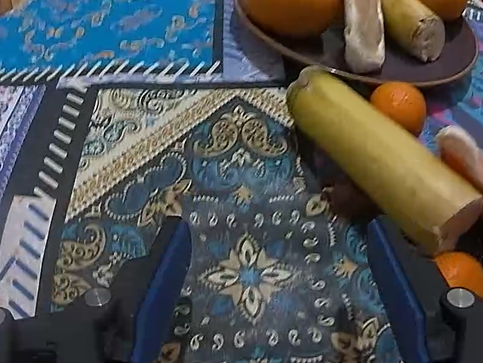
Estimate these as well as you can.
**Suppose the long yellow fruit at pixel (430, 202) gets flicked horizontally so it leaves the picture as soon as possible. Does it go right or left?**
right

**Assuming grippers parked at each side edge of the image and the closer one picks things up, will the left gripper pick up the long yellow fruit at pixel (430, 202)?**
no

